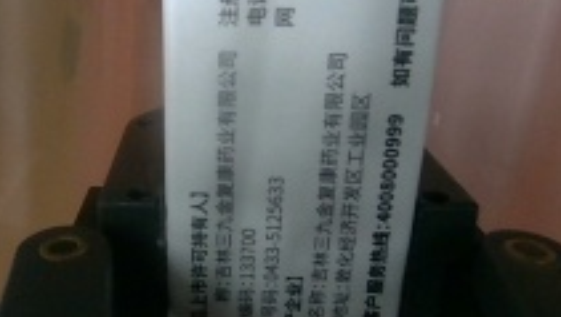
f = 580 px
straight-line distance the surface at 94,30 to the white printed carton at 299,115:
4.5 inches
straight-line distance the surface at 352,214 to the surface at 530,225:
7.2 inches
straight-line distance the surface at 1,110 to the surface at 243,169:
2.4 inches
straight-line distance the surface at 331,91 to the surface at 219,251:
1.0 inches
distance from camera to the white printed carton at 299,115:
2.7 inches
